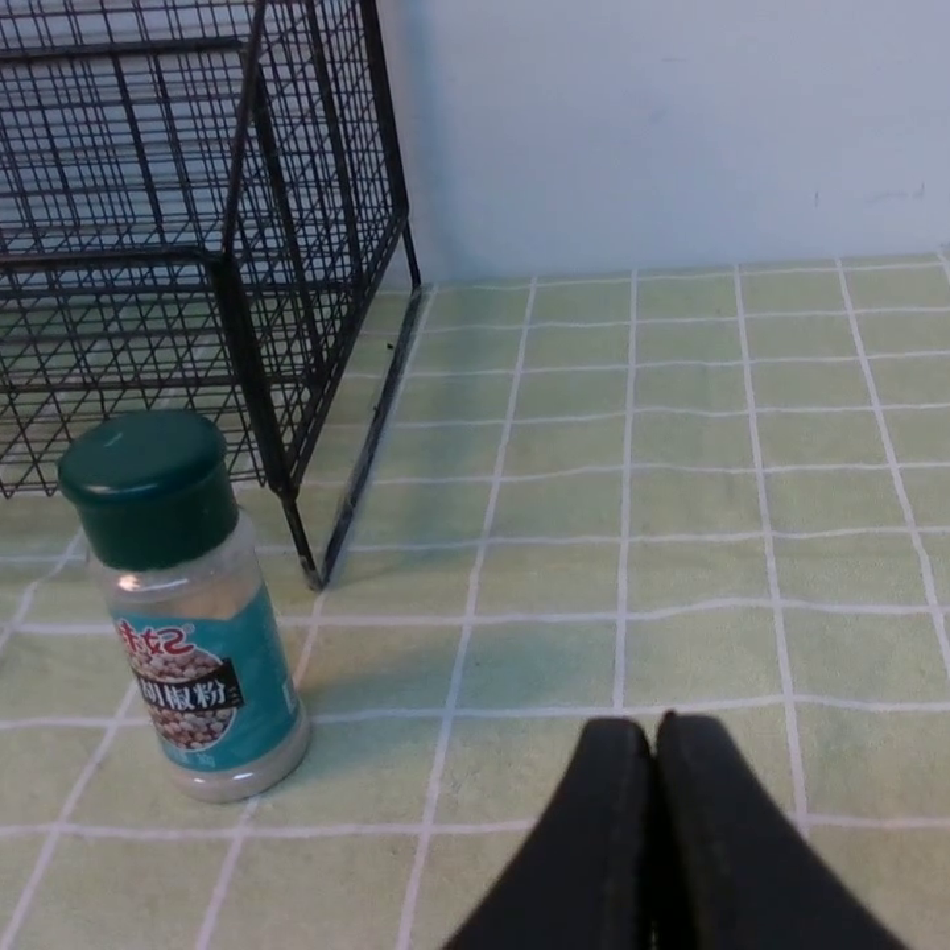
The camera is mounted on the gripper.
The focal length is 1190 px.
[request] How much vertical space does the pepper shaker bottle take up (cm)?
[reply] Roughly 10.3cm
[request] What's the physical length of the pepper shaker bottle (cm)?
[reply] Roughly 10.7cm
